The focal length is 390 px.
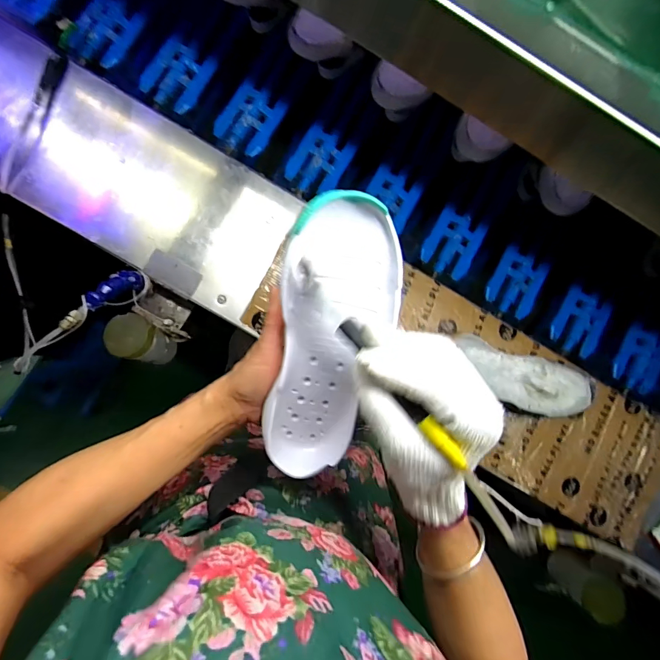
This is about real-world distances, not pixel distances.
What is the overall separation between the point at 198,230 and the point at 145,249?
0.09m

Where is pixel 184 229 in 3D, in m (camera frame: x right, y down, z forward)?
(-0.239, -0.165, 0.642)

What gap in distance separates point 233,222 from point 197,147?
0.428 ft

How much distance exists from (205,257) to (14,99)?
1.249 ft

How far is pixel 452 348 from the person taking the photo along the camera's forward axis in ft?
0.93

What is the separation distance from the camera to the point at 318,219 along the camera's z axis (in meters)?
0.27

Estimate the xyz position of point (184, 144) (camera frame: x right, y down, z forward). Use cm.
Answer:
(-23.7, -30.2, 63.6)

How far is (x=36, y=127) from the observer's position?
0.62 m

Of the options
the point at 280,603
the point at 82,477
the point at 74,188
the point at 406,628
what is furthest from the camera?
the point at 74,188

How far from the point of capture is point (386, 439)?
252 millimetres

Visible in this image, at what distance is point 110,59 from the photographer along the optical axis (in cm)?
66.8

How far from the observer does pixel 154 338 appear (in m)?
0.66

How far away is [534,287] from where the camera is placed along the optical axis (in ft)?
2.44

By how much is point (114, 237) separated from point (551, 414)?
768mm

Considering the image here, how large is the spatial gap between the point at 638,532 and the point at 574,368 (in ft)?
1.03

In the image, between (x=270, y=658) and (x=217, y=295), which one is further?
(x=217, y=295)

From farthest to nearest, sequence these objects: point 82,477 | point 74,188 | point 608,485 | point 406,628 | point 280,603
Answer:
1. point 608,485
2. point 74,188
3. point 82,477
4. point 406,628
5. point 280,603

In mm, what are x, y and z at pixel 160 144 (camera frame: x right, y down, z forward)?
(-273, -299, 631)

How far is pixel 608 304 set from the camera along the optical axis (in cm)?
76.8

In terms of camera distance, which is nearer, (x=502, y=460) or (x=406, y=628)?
(x=406, y=628)

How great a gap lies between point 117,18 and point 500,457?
99.8cm

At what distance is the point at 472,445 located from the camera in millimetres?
242

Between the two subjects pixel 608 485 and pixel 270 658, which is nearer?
pixel 270 658
